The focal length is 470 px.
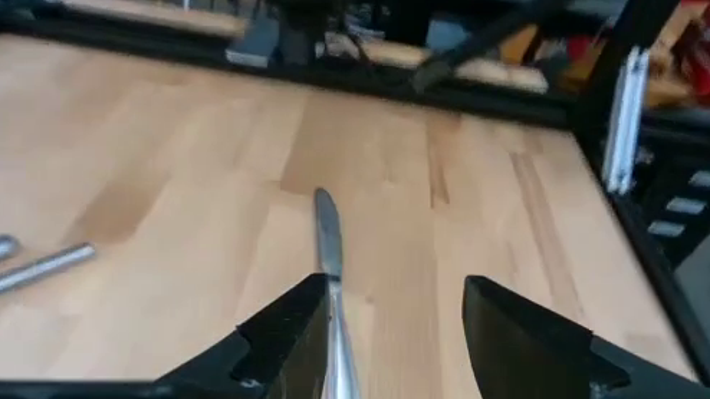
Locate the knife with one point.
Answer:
(334, 312)

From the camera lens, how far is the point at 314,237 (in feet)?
1.234

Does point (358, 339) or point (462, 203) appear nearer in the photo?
point (358, 339)

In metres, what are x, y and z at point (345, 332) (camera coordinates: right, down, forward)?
(-0.007, 0.089, 0.310)

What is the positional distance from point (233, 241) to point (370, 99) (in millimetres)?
287

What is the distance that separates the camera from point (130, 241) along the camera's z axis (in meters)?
0.340

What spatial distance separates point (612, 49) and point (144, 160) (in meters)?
0.504

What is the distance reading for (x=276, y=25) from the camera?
2.127 feet

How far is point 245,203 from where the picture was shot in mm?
393

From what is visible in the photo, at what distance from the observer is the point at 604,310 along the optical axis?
36.4 cm

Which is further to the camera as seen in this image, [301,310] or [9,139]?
[9,139]

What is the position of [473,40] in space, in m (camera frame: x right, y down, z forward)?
(0.138, -0.185, 0.551)

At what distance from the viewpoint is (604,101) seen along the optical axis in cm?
55.1

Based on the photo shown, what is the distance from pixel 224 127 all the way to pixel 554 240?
337 mm

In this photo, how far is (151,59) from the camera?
566mm

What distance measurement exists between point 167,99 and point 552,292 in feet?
1.395

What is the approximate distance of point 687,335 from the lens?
1.152ft

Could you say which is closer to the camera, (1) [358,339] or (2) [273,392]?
(2) [273,392]
